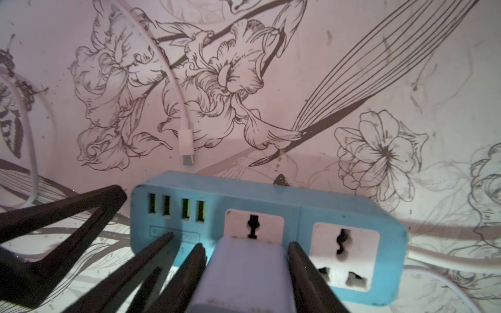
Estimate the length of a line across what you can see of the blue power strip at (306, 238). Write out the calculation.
Real size ≈ 15.8 cm
Edges: (130, 201), (404, 259)
Size in the image = √((404 - 130)² + (259 - 201)²) = 280 px
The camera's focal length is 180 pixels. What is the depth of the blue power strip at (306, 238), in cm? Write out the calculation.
Depth = focal length · real size / size in the image = 180 · 15.8 / 280 = 10.2 cm
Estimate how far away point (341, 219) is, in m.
0.094
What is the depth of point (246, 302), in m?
0.064
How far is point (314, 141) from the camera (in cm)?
12.2
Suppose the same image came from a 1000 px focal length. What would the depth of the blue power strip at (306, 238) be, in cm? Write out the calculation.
Depth = focal length · real size / size in the image = 1000 · 15.8 / 280 = 56.4 cm
